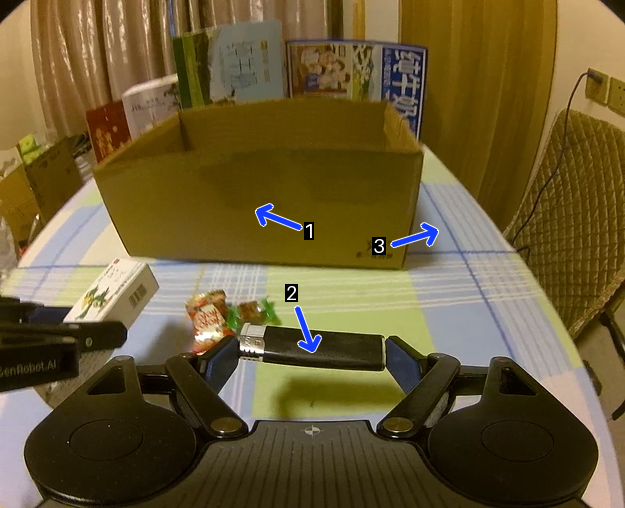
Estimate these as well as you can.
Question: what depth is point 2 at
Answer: Point 2 sits about 13.9 cm away.

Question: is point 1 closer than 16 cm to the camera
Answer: No.

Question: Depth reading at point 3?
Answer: 34.7 cm from the camera.

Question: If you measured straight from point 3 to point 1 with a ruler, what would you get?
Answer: Approximately 22.3 cm.

